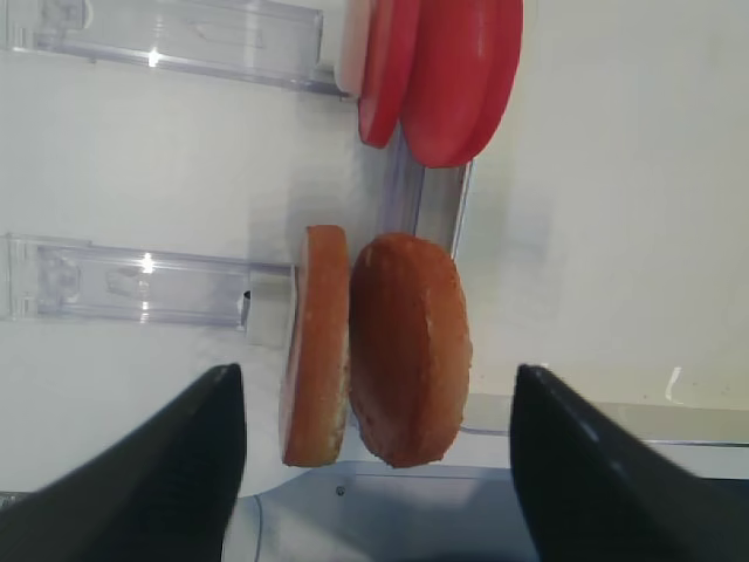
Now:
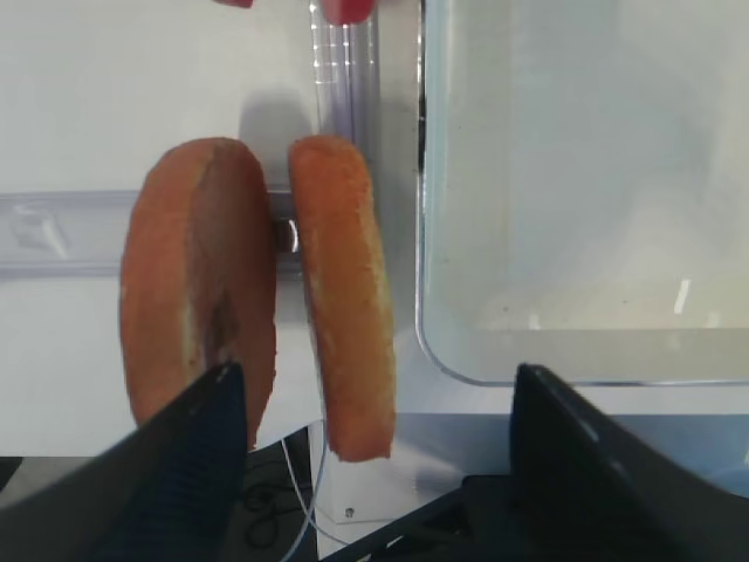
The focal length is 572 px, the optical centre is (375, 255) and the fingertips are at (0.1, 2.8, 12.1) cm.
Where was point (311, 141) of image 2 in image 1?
[406, 235]
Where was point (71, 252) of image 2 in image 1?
[154, 300]
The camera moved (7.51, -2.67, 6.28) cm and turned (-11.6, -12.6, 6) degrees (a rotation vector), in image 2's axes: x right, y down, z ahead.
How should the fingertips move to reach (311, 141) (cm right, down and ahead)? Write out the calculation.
Match in image 1: (406, 235)
Lens distortion: small
Corrected for the turn = (406, 235) rotated by (11.6, 12.6, -6) degrees = (530, 103)
Disparity in x = 530 - 311 = 219 px
Pixels from centre = 530 - 375 = 155 px
Depth = (focal length × move right - pixels from centre × move ahead) / disparity = (572 × 7.51 - 155 × 6.28) / 219 = (4295.72 - 973.4) / 219 = 3322.32 / 219 = 15.2 cm
Right of the camera = (x - centre x) × depth / focal length = (311 - 375) × 15.2 / 572 = -1.7 cm
Down from the camera = (y - centre y) × depth / focal length = (141 - 255) × 15.2 / 572 = -3.0 cm
Offset = (right, down, depth) - fingertips = (-1.7, -3.0, 15.2) - (0.1, 2.8, 12.1) = (-1.8, -5.8, 3.1) cm
Would closing now pinch that exact spot? no
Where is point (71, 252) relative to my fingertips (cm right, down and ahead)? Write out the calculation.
Match in image 1: (154, 300)
Lens distortion: small
Corrected for the turn = (154, 300) rotated by (11.6, 12.6, -6) degrees = (289, 200)
Disparity in x = 289 - 71 = 218 px
Pixels from centre = 289 - 375 = -86 px
Depth = (focal length × move right - pixels from centre × move ahead) / disparity = (572 × 7.51 - (-86) × 6.28) / 218 = (4295.72 - (-540.08)) / 218 = 4835.8 / 218 = 22.2 cm
Right of the camera = (x - centre x) × depth / focal length = (71 - 375) × 22.2 / 572 = -11.8 cm
Down from the camera = (y - centre y) × depth / focal length = (252 - 255) × 22.2 / 572 = -0.1 cm
Offset = (right, down, depth) - fingertips = (-11.8, -0.1, 22.2) - (0.1, 2.8, 12.1) = (-11.9, -2.9, 10.1) cm
Would closing now pinch that exact spot? no
